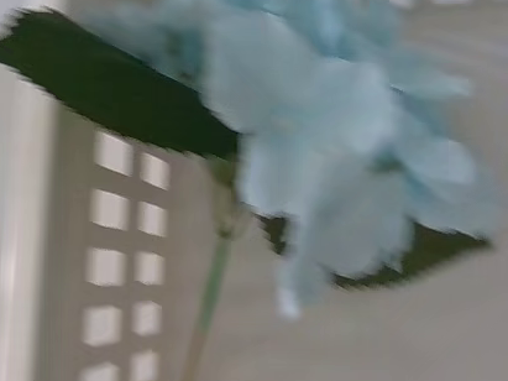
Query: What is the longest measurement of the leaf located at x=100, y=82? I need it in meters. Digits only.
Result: 0.082
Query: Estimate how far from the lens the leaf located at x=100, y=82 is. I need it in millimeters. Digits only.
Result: 159
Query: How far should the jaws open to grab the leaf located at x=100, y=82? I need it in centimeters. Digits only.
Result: 2.5
